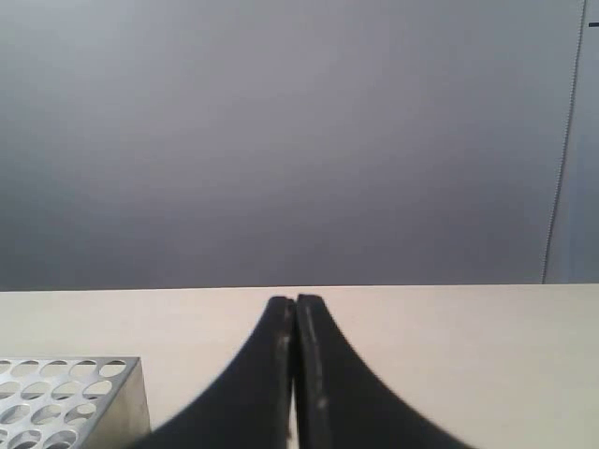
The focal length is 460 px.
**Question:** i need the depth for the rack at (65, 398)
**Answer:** Approximately 36.1 cm.

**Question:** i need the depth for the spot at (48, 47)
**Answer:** Approximately 91.6 cm.

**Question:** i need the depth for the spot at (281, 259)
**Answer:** Approximately 100.4 cm.

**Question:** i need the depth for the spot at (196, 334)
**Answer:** Approximately 59.3 cm.

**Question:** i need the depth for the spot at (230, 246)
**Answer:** Approximately 100.7 cm.

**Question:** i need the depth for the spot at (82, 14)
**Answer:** Approximately 88.4 cm.

